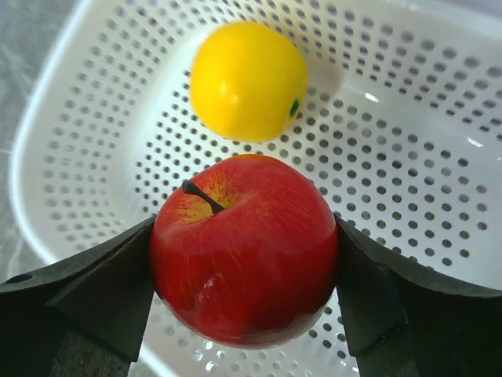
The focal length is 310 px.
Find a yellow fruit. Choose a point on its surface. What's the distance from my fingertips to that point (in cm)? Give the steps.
Where the fingertips would meet: at (246, 225), depth ≈ 14.9 cm
Yellow fruit: at (249, 78), depth ≈ 17.8 cm
Ahead = object depth − fingertip depth = 17.8 − 14.9 = 2.9 cm
Right of the fingertips ≈ 0.1 cm
Down from the fingertips ≈ -8.1 cm
Total distance = √(ahead² + right² + down²) = √(2.9² + 0.1² + (-8.1)²) = 8.6 cm
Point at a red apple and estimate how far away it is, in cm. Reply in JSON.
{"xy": [245, 251], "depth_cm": 10.0}
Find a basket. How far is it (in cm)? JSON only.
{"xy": [63, 118], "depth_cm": 23.9}
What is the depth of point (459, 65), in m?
0.161
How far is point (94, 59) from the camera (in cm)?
23.8
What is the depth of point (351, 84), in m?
0.231
